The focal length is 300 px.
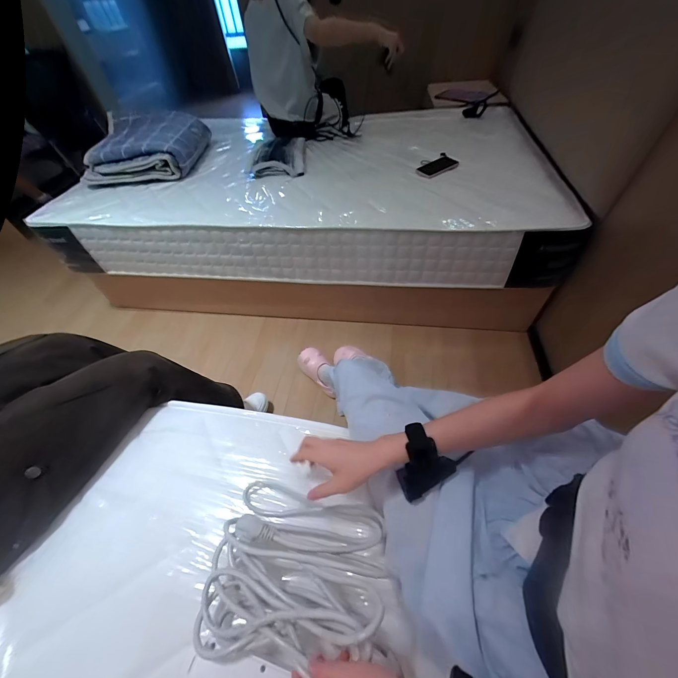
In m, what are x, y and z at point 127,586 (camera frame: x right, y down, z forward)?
(-0.293, 0.343, 0.414)

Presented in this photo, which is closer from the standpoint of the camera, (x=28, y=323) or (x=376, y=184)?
(x=376, y=184)

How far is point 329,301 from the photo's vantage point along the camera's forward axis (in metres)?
1.289

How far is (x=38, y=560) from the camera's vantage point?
0.438 meters

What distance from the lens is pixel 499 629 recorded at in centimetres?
30.1

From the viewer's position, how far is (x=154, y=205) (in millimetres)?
1121

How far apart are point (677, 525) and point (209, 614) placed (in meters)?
0.458

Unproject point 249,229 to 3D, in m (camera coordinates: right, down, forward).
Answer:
(-0.299, -0.369, 1.002)

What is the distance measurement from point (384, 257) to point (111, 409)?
0.840m

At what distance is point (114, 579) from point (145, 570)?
0.140 ft

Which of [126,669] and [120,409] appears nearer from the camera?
[126,669]

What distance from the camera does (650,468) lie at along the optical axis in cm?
20.2

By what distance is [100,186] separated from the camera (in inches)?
49.03

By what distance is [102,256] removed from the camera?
1.208 meters

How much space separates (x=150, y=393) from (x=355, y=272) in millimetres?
740

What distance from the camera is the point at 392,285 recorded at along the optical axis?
1.093m

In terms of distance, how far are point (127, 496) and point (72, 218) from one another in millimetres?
1163

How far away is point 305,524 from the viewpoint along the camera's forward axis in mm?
440

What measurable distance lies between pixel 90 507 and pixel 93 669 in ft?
0.657

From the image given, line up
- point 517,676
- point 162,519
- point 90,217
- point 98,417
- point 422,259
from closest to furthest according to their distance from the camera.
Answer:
point 517,676, point 162,519, point 98,417, point 422,259, point 90,217

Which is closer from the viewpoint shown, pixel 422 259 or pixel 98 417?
pixel 98 417

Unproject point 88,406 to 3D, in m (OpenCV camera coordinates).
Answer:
(-0.433, 0.116, 0.516)

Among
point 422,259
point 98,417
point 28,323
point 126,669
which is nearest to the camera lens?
point 126,669
